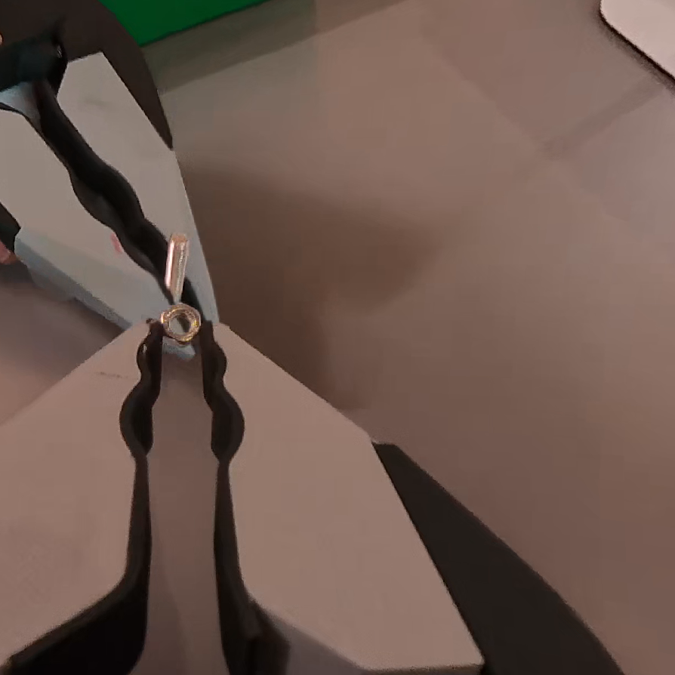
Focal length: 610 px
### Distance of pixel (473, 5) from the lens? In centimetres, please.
38.2

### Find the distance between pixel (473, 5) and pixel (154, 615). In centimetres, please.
35.9

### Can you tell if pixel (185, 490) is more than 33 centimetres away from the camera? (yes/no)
No

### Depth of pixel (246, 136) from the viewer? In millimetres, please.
318

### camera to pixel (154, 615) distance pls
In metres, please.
0.195

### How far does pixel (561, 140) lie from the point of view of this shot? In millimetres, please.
331

